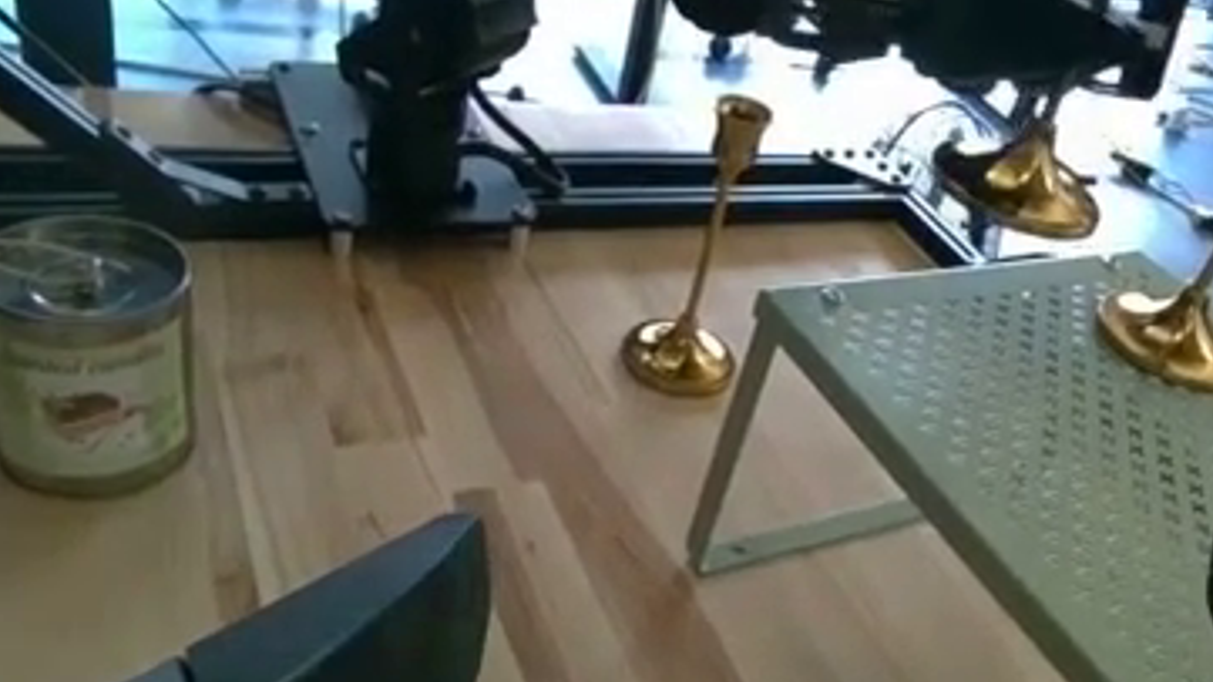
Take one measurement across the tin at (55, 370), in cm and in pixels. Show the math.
True size: about 11.2 cm
Edges: (55, 216), (55, 492)
Size in the image = 492 - 216 = 276 px
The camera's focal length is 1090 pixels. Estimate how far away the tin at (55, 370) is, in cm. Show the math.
Distance from the camera = focal length * true size / size in the image = 1090 * 11.2 / 276 = 44.2 cm
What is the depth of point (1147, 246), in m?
3.11
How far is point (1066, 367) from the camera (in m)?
0.44
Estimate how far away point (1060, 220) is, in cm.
40.6
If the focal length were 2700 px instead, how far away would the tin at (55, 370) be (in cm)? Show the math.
Distance from the camera = focal length * true size / size in the image = 2700 * 11.2 / 276 = 109.6 cm
